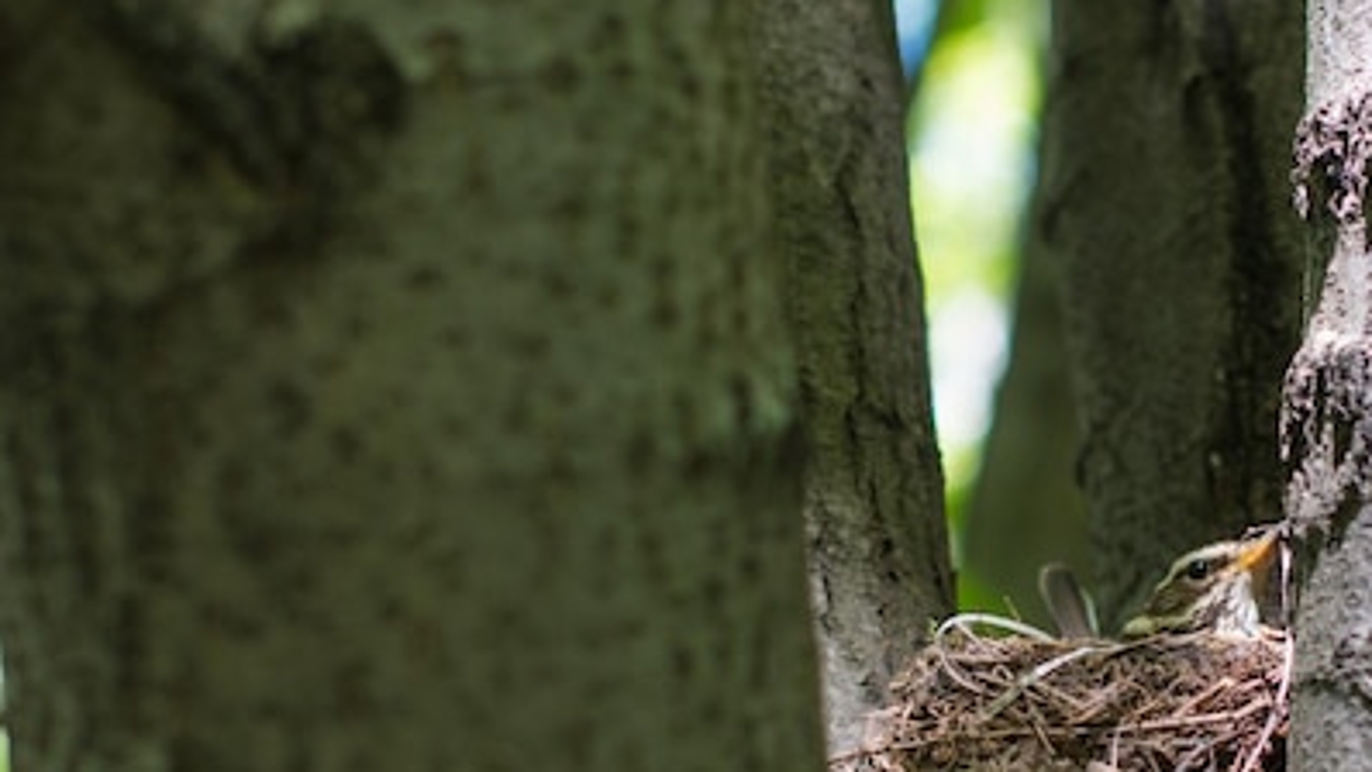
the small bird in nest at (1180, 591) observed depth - 4.6 ft
